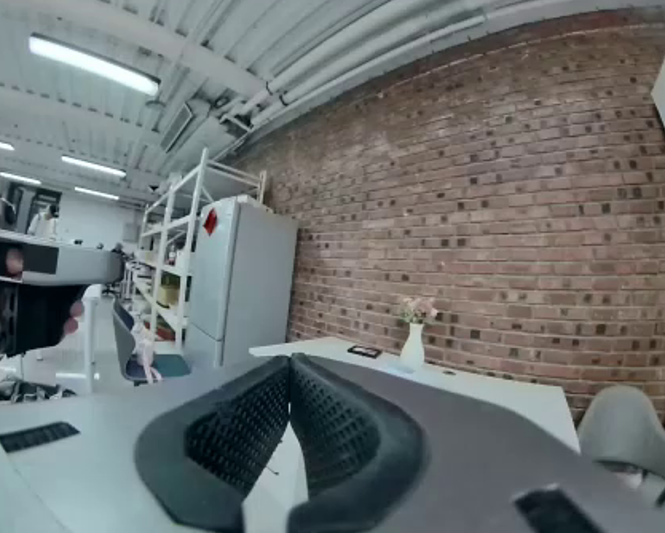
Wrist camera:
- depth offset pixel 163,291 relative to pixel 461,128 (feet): 3
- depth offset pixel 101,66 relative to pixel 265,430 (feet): 3
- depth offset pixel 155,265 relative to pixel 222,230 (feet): 3
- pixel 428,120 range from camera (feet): 4
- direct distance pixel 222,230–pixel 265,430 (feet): 5
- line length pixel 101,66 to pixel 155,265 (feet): 7
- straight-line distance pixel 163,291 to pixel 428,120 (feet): 9
